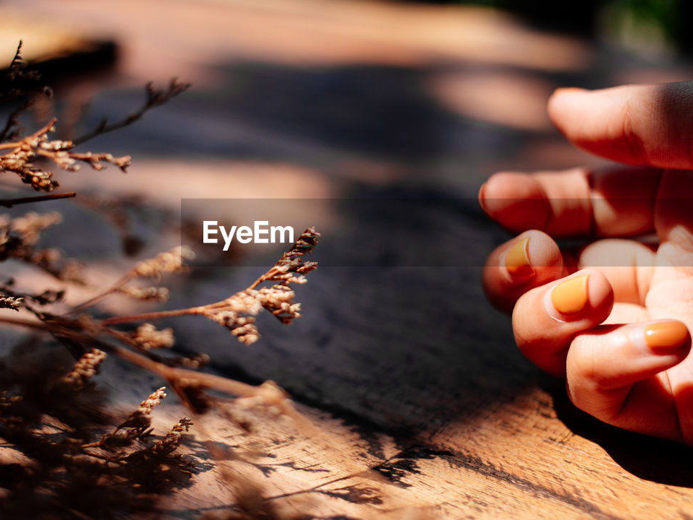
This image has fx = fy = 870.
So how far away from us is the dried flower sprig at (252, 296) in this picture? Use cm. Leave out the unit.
28.0
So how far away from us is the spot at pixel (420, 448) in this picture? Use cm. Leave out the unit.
29.8
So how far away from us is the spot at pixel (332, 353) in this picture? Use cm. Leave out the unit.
34.9
